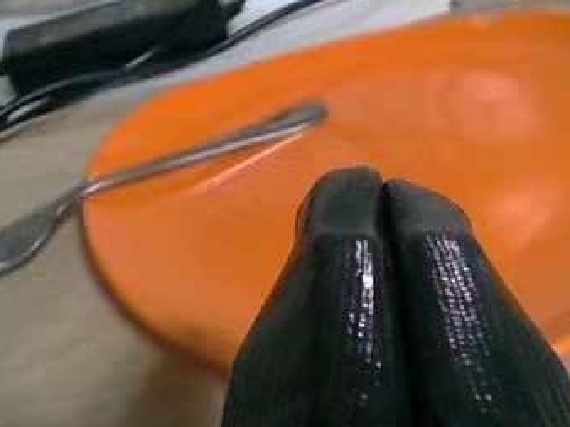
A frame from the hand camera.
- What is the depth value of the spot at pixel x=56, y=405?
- Somewhere near 19.9 cm.
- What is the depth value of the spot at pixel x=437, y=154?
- Somewhere near 25.1 cm.
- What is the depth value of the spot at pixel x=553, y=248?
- Somewhere near 20.1 cm.
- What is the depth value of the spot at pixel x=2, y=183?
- Somewhere near 31.2 cm.
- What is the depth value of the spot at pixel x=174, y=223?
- Somewhere near 25.6 cm.
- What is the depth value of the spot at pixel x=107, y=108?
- Somewhere near 35.6 cm.
